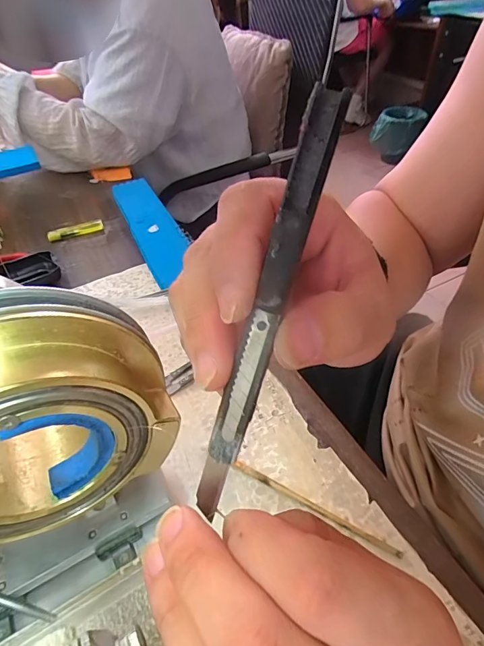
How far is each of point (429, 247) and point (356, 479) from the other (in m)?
0.208

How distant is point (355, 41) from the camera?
7.120 feet

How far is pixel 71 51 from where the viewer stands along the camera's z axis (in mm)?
1342

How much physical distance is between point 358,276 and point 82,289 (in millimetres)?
400

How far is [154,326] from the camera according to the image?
1.413 ft

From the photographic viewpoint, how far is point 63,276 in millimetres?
502

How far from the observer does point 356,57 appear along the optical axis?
2.225m

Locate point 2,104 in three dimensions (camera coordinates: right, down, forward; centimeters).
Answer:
(-37.7, -34.4, 61.6)

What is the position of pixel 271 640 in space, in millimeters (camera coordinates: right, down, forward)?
(7, 78, 96)

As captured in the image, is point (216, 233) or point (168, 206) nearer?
point (216, 233)

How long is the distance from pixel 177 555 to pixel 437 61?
2.445 metres

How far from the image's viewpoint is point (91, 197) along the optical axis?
2.139 feet

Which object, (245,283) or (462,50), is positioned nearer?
(245,283)

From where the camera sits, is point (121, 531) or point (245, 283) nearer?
point (245, 283)

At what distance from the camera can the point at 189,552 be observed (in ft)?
0.384

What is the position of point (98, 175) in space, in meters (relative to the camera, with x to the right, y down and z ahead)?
(-0.253, -0.259, 0.690)

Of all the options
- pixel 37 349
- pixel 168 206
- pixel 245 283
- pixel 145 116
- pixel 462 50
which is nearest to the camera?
pixel 245 283

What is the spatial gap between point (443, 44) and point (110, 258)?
2101 millimetres

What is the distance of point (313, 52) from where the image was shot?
0.992 meters

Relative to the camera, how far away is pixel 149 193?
60.9 cm

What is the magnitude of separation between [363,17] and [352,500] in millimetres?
2590

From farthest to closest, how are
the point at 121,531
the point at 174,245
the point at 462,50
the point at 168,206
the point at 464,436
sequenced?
the point at 462,50 → the point at 168,206 → the point at 174,245 → the point at 464,436 → the point at 121,531

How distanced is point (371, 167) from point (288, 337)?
2.298 m
